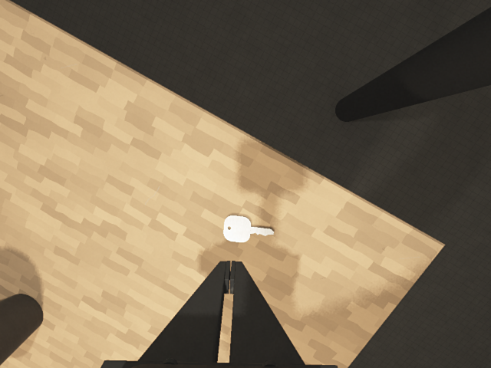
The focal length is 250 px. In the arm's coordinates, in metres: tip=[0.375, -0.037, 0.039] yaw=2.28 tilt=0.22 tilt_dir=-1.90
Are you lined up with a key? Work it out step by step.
Key: at (242, 228)
Where the gripper would land: (247, 218)
Error right in the image ≈ -0.006 m
Error up in the image ≈ -0.011 m
Image right, in the arm's axes = (cos(yaw), sin(yaw)) = (cos(2.28), sin(2.28)) = (-0.651, 0.759)
Image up, in the arm's axes = (-sin(yaw), cos(yaw)) = (-0.759, -0.651)
Move = error right × image right + error up × image up = -0.006 × (-0.651, 0.759) + (-0.011) × (-0.759, -0.651) = (0.012, 0.003) m
Target = tip + move = (0.375, -0.037) + (0.012, 0.003) = (0.387, -0.034) m
Length of the move = √(0.012² + 0.003²) = 0.012 m
Lined up (within 0.02 m)? 0.012 < 0.02, so yes
